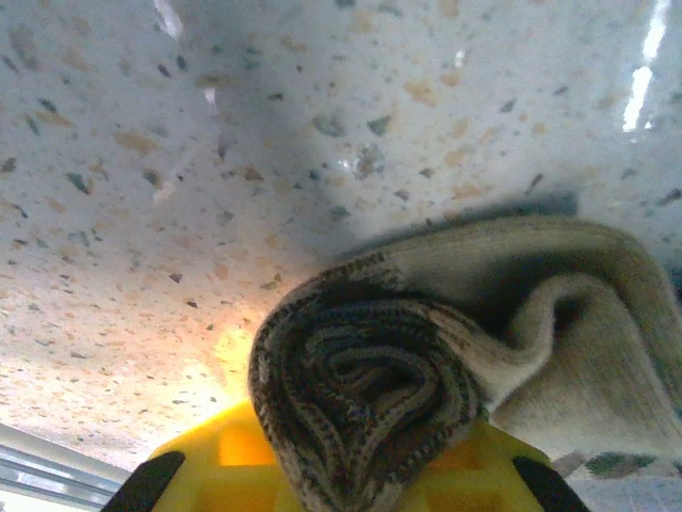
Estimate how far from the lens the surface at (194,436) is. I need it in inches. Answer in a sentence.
The range from the camera to the surface at (194,436) is 2.6 in.
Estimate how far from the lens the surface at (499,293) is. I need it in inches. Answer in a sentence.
The range from the camera to the surface at (499,293) is 2.8 in.
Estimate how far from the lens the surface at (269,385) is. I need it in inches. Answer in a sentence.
The range from the camera to the surface at (269,385) is 2.8 in.
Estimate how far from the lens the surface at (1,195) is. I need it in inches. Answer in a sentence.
The range from the camera to the surface at (1,195) is 2.4 in.
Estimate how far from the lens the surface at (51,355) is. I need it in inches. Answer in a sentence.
The range from the camera to the surface at (51,355) is 3.9 in.
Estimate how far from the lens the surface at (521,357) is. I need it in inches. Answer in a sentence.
The range from the camera to the surface at (521,357) is 2.6 in.
